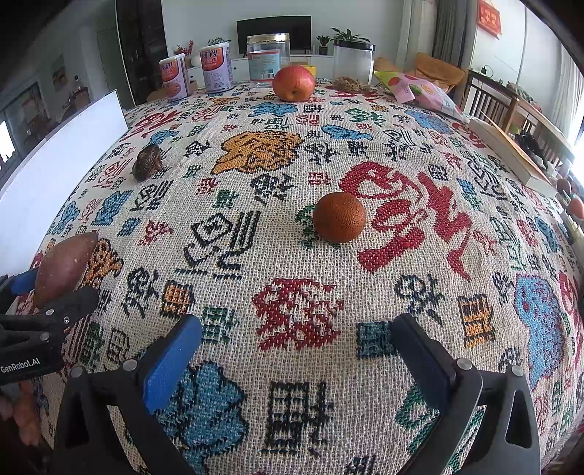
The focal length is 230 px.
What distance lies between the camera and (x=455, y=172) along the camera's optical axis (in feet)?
0.627

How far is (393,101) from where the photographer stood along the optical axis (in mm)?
343

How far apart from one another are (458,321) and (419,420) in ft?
0.210

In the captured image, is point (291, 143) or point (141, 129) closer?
point (291, 143)

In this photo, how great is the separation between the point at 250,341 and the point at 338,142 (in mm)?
197

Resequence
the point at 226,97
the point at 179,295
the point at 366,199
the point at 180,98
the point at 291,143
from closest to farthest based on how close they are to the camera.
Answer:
the point at 179,295 < the point at 366,199 < the point at 291,143 < the point at 226,97 < the point at 180,98

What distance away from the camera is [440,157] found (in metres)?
0.194

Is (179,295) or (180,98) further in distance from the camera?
(180,98)

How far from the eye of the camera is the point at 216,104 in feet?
1.071

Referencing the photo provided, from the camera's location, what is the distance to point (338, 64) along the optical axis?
333 millimetres

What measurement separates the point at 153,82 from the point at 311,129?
3440 millimetres

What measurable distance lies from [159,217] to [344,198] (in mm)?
143

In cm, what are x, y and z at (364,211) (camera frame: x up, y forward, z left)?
(2.4, 13.1, -4.2)

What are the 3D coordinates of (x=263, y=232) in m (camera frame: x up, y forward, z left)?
(0.013, 0.146, 0.021)

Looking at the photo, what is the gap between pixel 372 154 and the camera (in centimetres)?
20.1

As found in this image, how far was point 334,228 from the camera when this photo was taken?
0.128m

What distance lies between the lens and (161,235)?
0.147m

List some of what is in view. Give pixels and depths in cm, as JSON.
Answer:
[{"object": "round orange-brown fruit", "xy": [339, 217], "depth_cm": 12.6}, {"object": "red apple", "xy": [294, 84], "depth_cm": 27.0}]
